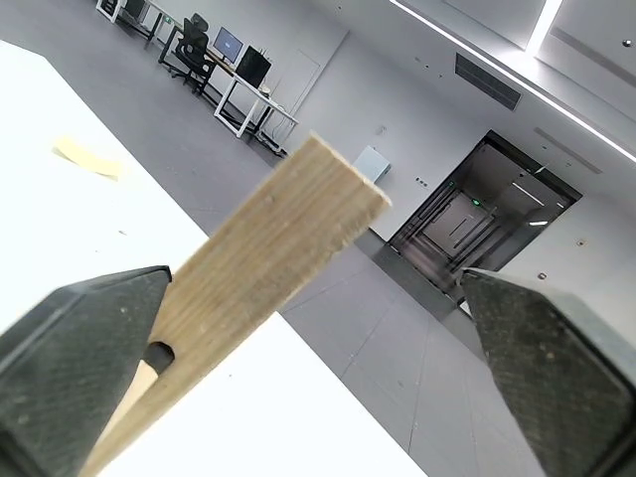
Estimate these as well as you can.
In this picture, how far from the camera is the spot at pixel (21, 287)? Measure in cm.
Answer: The spot at pixel (21, 287) sits about 24.0 cm away.
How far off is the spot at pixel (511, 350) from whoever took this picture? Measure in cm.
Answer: I'd estimate 7.2 cm.
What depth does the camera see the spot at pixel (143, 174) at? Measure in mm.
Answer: 513 mm from the camera.
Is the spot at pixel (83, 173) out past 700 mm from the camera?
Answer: No.
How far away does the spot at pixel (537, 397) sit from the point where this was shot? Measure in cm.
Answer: It's roughly 6.4 cm from the lens.
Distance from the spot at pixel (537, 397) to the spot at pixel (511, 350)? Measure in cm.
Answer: Just about 1.1 cm.
